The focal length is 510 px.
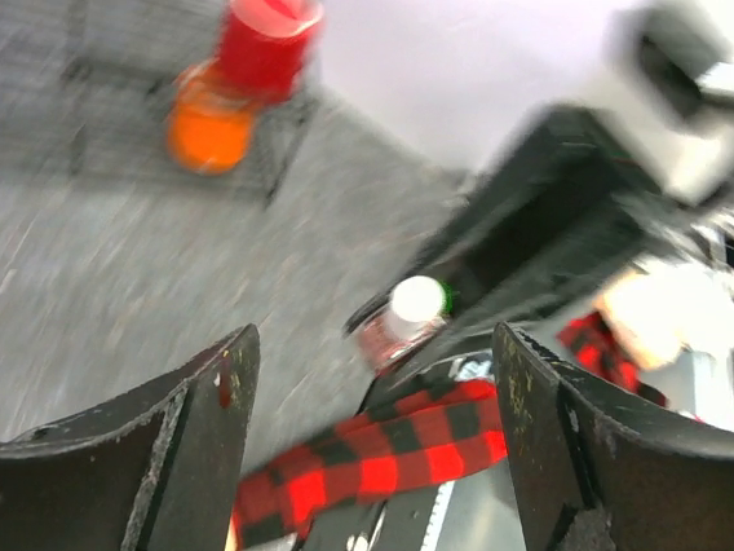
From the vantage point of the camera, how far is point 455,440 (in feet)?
1.74

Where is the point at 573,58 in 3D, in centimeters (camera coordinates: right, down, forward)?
(27.7, -29.1, 66.4)

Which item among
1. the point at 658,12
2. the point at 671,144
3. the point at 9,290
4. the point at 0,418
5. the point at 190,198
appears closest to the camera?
the point at 658,12

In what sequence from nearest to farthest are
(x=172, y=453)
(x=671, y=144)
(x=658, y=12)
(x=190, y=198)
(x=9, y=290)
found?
1. (x=172, y=453)
2. (x=658, y=12)
3. (x=671, y=144)
4. (x=9, y=290)
5. (x=190, y=198)

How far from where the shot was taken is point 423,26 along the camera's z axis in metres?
0.71

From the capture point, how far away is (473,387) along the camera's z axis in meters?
0.56

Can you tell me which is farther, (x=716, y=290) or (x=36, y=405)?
(x=716, y=290)

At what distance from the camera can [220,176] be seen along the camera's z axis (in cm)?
62.9

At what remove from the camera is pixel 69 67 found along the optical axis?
0.61m

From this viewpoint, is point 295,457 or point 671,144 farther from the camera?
point 295,457

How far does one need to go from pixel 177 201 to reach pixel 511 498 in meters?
0.52

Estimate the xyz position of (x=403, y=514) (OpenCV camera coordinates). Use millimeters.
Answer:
(38, 244, 517)

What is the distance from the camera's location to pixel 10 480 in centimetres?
5.4

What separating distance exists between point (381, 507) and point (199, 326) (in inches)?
10.30

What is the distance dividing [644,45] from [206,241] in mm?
498

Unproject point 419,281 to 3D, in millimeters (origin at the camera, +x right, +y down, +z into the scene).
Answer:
(18, 2, 177)

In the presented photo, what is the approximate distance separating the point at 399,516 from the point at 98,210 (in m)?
0.45

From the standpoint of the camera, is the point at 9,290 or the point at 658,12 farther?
the point at 9,290

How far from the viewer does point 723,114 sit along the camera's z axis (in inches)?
6.18

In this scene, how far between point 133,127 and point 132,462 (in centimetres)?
62.2

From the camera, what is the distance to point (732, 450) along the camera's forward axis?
0.06 m

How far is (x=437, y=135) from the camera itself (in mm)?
819

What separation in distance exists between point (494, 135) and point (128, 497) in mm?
785
